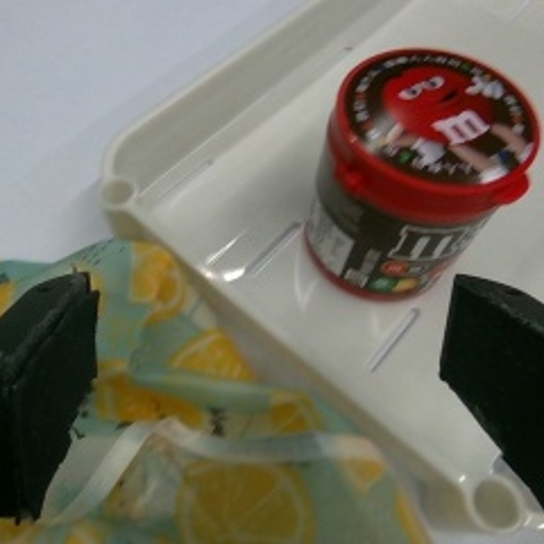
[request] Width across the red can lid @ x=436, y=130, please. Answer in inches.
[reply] 2.4
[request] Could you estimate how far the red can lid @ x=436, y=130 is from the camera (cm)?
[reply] 14.9
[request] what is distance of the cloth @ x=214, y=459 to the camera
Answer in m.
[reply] 0.156
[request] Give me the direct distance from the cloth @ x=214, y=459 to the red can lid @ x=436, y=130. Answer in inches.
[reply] 4.8
